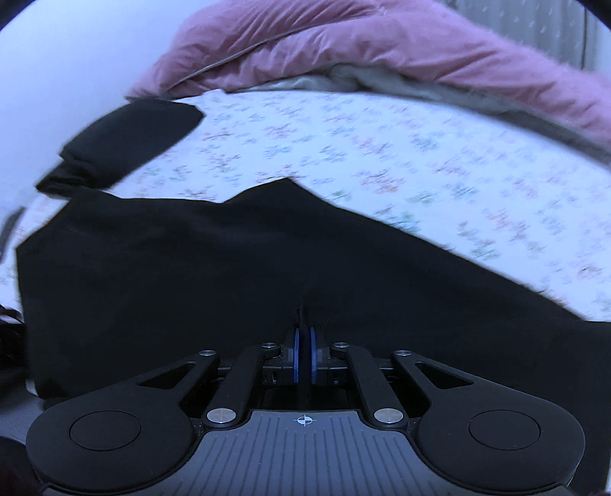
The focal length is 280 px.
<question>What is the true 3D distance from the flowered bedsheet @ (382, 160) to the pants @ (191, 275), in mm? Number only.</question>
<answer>270</answer>
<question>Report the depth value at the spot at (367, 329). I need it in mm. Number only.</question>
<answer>183</answer>
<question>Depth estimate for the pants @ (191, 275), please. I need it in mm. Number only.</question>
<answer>227</answer>
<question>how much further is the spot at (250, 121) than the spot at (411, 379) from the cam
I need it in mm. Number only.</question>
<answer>405</answer>
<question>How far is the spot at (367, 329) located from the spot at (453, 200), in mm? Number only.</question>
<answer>197</answer>
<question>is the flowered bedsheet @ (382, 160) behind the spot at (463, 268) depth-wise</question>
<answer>yes</answer>
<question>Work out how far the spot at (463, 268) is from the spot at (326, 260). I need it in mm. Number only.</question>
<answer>115</answer>
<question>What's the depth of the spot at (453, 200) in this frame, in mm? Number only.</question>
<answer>283</answer>
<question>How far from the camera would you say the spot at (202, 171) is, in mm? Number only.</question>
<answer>375</answer>
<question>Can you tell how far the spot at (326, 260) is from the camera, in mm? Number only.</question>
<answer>220</answer>
